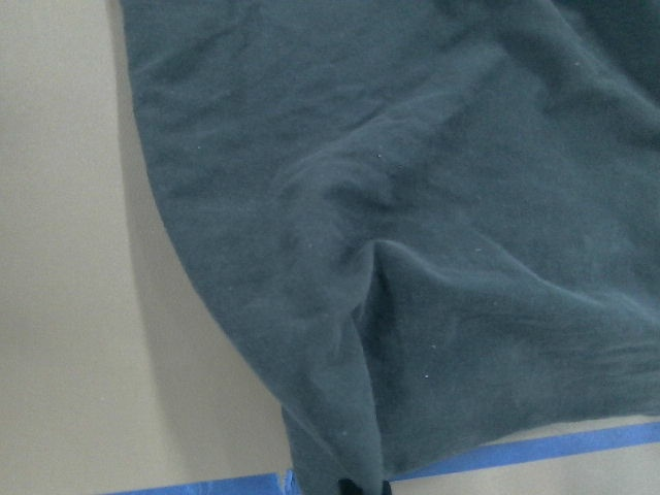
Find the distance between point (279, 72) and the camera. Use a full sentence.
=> From the viewpoint of this photo, point (279, 72) is 0.213 metres away.
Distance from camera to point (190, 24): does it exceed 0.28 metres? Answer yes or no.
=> no
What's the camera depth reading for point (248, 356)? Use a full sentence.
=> The camera sees point (248, 356) at a depth of 0.176 metres.
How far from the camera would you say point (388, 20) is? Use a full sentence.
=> The camera sees point (388, 20) at a depth of 0.228 metres.
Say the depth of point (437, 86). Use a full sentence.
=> Measured from the camera, point (437, 86) is 0.227 metres away.
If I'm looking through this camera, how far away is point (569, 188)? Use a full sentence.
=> In camera coordinates, point (569, 188) has a depth of 0.238 metres.
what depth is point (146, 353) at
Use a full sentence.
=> In camera coordinates, point (146, 353) has a depth of 0.188 metres.
